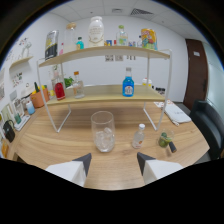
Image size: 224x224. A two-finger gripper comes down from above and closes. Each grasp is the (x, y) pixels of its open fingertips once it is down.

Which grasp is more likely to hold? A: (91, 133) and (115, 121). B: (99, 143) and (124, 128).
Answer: A

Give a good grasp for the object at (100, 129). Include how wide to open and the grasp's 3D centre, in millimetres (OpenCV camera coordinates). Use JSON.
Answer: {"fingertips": [[88, 127], [117, 124]], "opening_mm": 86, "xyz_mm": [-27, 39, 247]}

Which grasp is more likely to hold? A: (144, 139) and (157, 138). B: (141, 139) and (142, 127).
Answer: B

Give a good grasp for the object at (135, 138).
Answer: [[131, 134], [148, 132]]

